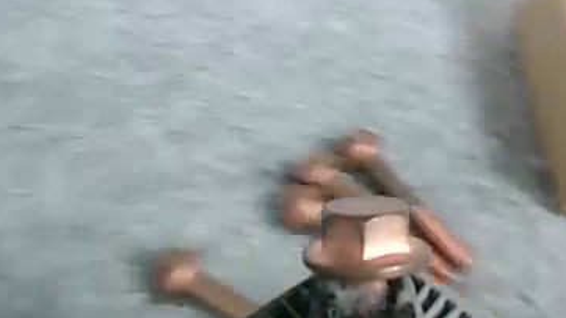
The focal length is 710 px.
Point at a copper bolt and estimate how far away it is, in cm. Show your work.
Position in the image: (181, 274)
Opposite edges: (156, 263), (250, 301)
Span in pixels = sqrt((250 - 156)^2 + (301 - 263)^2) = 101 px
Real span: about 3.4 cm
Distance = focal length * real span / span in pixels = 710 * 3.4 / 101 = 23.9 cm
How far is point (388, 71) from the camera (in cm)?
37.5
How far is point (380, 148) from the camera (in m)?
0.326
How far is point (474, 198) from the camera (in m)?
0.317
